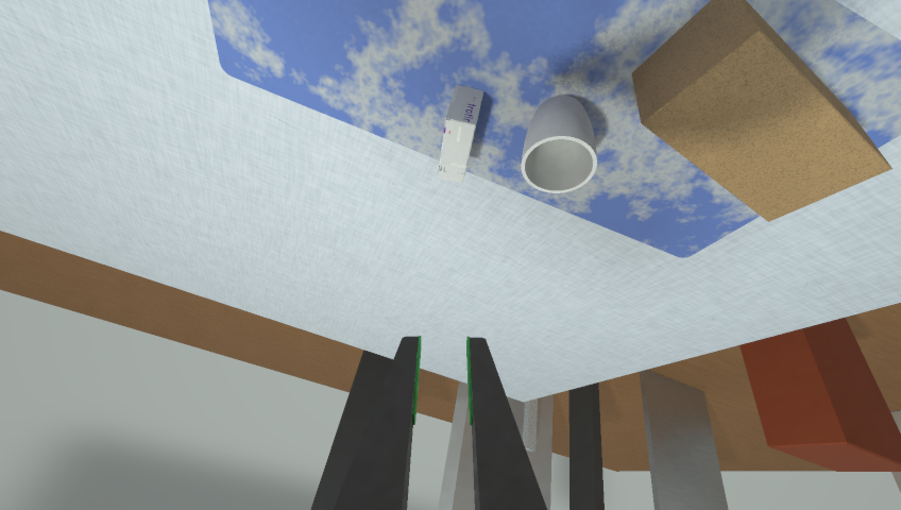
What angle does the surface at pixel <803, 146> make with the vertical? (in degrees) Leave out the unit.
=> 90
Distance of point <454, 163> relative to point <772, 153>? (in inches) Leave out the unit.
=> 9
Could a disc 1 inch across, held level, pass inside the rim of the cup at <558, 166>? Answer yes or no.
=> yes
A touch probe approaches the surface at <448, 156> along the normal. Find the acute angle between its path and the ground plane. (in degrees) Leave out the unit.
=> 90
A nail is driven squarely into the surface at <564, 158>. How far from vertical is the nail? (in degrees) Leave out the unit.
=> 83
